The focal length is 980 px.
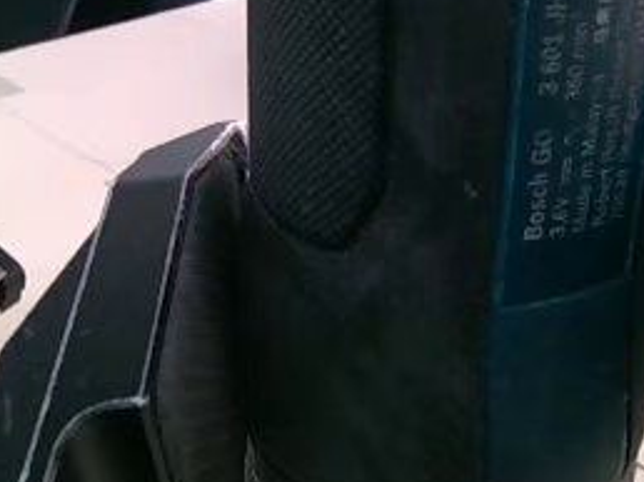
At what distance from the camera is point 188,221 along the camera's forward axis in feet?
0.263

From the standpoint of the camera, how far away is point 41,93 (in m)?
0.596

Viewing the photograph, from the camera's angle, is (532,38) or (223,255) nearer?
(532,38)

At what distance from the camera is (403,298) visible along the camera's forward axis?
78 mm

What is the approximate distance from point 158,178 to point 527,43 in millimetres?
35

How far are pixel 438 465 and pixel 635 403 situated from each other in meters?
0.020

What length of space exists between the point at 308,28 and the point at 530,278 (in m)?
0.026

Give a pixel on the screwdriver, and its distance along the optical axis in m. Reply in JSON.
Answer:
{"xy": [470, 18], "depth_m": 0.067}

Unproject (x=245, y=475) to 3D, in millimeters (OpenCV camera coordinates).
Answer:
(-7, 22, 97)

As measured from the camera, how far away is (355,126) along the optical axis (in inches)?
2.91

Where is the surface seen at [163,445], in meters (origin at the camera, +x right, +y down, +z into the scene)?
(-0.010, 0.013, 0.066)

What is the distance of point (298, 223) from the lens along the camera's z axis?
0.265 feet

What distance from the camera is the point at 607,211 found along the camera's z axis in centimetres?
7.7

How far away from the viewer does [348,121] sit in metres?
0.074

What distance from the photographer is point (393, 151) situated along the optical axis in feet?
0.240

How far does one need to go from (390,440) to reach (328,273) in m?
0.016
